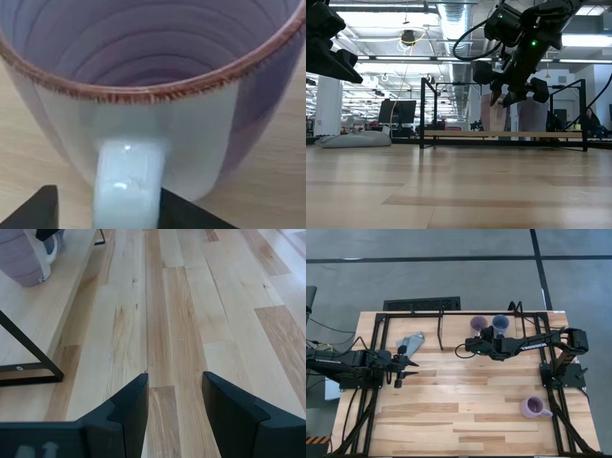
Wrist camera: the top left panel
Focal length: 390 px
Input: Of pixel column 282, row 31 and pixel column 251, row 36, is the latter farther from the camera?
(A) No (B) Yes
Output: (B)
Input: depth from camera for pixel column 223, row 187
(A) 0.179 meters (B) 0.348 meters
Output: (A)
Input: I want to know how far pixel column 289, row 155 is from the camera.
(A) 0.100 meters (B) 0.349 meters (C) 0.053 meters (D) 0.187 meters
Output: (D)
Input: Ranking the purple mug located at column 159, row 22 and pixel column 273, row 43 by distance from the camera, which comes out farther?
(A) the purple mug located at column 159, row 22 (B) pixel column 273, row 43
Output: (A)
Input: How far is it from the purple mug located at column 159, row 22 over to pixel column 289, row 155?
(A) 0.084 meters (B) 0.053 meters
Output: (A)
Input: Checking: how far is pixel column 185, row 183 from my camera right now?
(A) 0.056 meters (B) 0.027 meters (C) 0.118 meters
Output: (C)
Input: How much distance separates the camera from pixel column 23, row 169?
(A) 0.124 meters (B) 0.187 meters
Output: (B)
